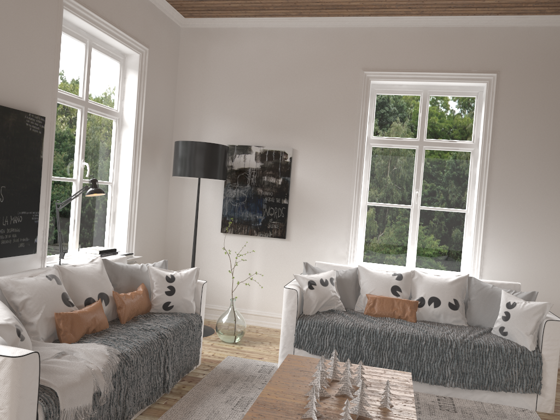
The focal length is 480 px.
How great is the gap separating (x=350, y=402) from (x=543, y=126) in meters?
3.23

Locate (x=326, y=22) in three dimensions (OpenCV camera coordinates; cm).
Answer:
(45, -183, 473)

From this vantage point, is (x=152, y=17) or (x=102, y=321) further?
(x=152, y=17)

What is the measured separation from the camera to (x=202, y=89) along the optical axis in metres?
5.06

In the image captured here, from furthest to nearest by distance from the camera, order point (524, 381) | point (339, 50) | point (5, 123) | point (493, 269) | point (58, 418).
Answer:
1. point (339, 50)
2. point (493, 269)
3. point (524, 381)
4. point (5, 123)
5. point (58, 418)

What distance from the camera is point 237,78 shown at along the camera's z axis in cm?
497

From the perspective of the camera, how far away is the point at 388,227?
4.84 metres

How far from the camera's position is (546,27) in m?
4.32

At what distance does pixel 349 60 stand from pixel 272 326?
8.97 feet

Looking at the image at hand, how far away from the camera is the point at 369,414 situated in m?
2.30

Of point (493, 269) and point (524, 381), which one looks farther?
point (493, 269)

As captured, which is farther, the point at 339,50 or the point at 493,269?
the point at 339,50

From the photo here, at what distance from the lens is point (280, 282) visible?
4.88 meters

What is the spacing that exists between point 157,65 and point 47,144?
172 centimetres

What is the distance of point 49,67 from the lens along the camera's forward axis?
326cm

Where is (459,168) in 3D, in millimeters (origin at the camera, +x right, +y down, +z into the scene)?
(1732, -405, 4690)

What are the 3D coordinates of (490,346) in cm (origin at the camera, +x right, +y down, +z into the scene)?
(146, 95, 336)

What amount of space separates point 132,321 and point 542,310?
2.77 meters

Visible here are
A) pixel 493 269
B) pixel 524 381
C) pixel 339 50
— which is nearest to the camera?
pixel 524 381

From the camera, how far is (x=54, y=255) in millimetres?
3755

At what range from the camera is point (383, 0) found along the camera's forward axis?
13.8 ft

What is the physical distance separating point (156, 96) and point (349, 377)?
10.9 feet

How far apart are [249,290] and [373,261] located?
50.9 inches
